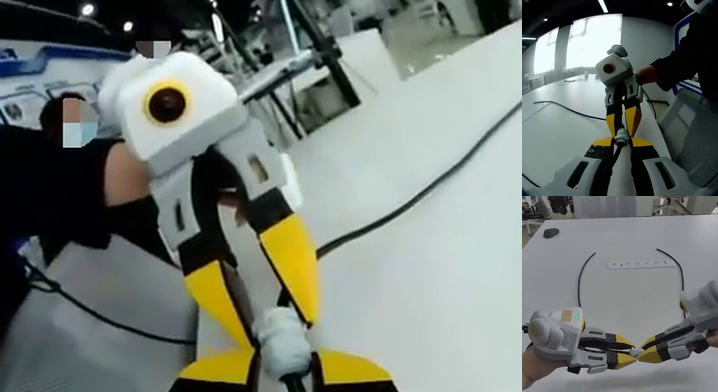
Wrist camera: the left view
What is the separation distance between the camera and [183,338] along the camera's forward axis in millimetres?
305

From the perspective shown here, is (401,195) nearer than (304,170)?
Yes

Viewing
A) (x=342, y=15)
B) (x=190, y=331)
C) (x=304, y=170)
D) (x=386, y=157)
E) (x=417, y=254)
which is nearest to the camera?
(x=417, y=254)

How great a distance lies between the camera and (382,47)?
1.735m

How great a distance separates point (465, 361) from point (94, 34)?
11.544 ft

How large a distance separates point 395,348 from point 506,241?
117 millimetres

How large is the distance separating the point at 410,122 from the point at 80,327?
503mm

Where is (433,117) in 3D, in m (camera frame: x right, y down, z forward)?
(0.251, -0.116, 0.392)

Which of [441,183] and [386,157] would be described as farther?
[386,157]

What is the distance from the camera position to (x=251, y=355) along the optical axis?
0.099 metres

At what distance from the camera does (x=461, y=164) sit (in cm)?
27.9

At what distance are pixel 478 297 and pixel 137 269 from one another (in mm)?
350

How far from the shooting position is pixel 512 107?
0.953 feet

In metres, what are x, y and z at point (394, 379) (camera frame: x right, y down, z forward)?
(0.082, 0.115, 0.155)

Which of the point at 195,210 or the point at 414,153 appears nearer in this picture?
the point at 195,210

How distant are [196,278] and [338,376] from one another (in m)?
0.093

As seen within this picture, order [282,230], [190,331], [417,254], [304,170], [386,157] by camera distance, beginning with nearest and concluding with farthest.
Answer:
[282,230] < [417,254] < [190,331] < [386,157] < [304,170]

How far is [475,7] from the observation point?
2290 millimetres

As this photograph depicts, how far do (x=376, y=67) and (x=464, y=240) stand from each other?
1.864m

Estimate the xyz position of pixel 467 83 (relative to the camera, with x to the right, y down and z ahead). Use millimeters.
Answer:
(346, -191, 414)

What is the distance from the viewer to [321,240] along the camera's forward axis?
32.2 cm

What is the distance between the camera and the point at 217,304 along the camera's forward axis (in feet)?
0.475

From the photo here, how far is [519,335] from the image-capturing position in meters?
0.120
